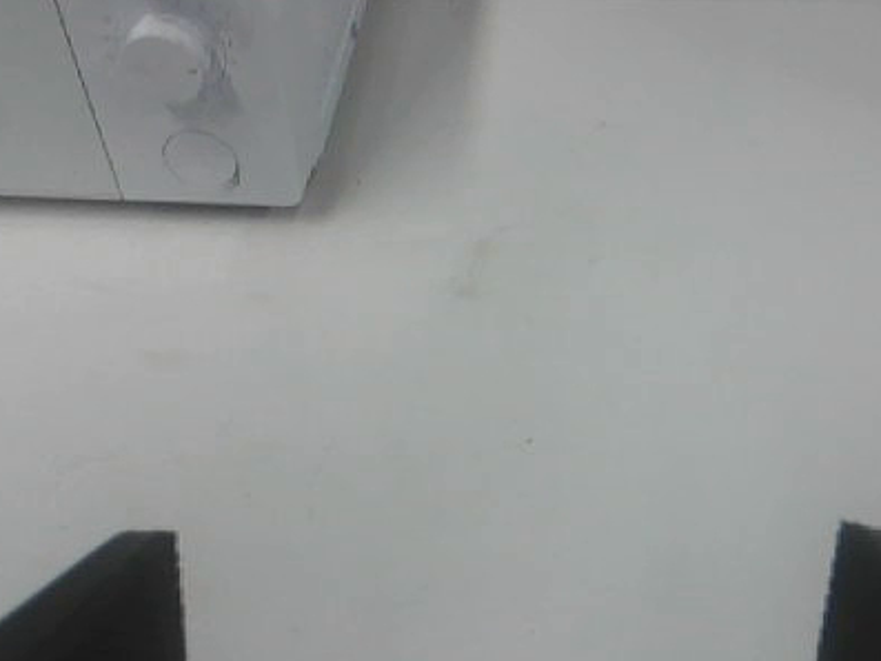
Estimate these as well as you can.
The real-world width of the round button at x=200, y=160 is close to 4 cm.
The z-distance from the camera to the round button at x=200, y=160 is 54 cm.
